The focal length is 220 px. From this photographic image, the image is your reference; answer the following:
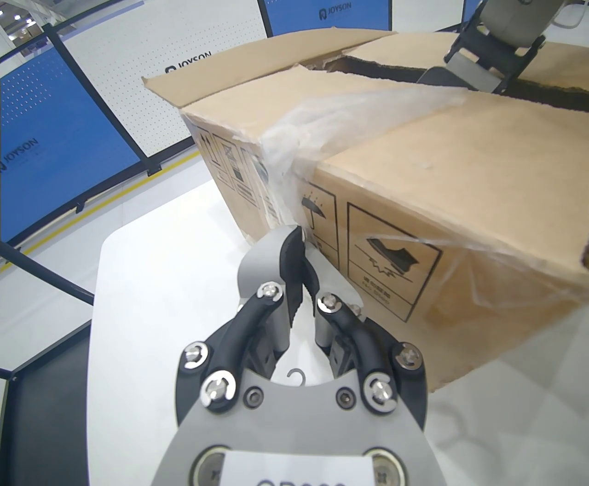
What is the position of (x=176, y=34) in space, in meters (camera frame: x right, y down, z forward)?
(-0.939, -1.578, 1.538)

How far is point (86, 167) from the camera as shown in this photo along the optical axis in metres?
1.732

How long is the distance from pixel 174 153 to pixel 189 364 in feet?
8.048

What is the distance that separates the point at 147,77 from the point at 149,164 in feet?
2.277

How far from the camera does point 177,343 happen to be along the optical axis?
24.8cm

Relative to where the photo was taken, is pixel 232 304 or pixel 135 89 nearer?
pixel 232 304

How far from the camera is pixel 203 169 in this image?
71.25 inches

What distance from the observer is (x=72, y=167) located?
1.676 m

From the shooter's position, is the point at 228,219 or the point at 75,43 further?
the point at 75,43

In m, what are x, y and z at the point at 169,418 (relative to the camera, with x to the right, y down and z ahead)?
(-0.126, 0.169, 0.200)

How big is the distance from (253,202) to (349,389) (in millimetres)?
152

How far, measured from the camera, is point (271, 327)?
0.085 m

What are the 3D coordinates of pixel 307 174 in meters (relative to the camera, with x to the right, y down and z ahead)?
(0.003, -0.031, 0.097)

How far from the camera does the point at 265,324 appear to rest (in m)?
0.082

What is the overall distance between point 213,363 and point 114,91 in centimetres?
235.6

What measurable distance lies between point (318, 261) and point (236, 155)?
0.304ft

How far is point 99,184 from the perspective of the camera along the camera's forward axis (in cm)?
185.5

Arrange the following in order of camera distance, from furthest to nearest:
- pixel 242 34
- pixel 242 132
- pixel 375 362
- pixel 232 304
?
pixel 242 34, pixel 232 304, pixel 242 132, pixel 375 362

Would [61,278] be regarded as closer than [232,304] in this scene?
No

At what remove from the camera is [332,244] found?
4.67 inches

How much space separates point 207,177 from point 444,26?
363.6 centimetres

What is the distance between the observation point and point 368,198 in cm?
8.0

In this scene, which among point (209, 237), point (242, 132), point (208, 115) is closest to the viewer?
point (242, 132)
